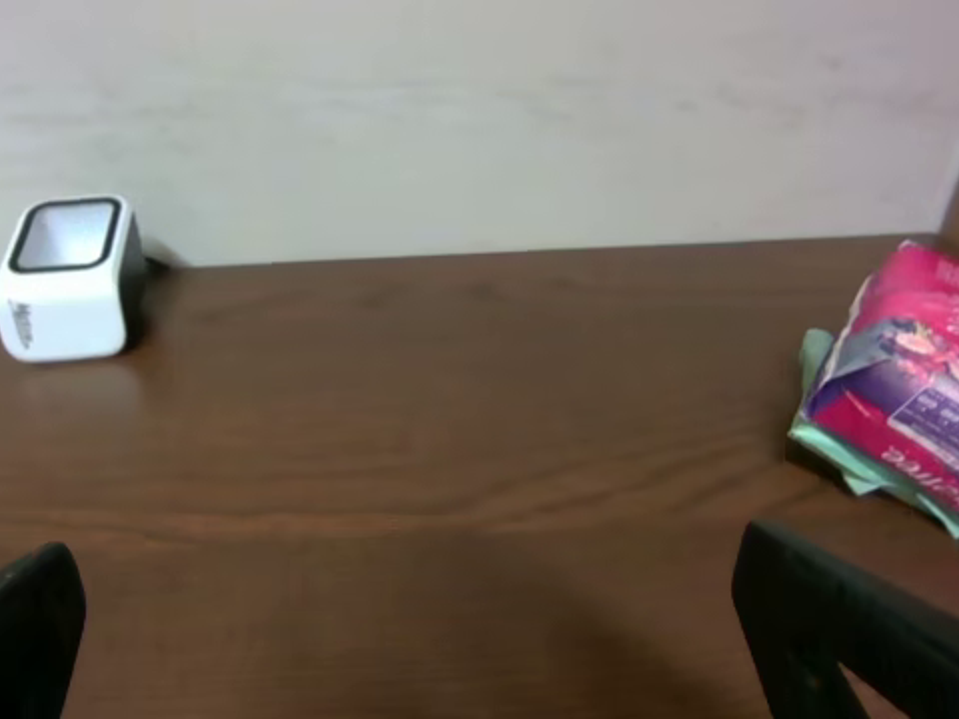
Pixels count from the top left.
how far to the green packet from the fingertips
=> approx. 326 mm
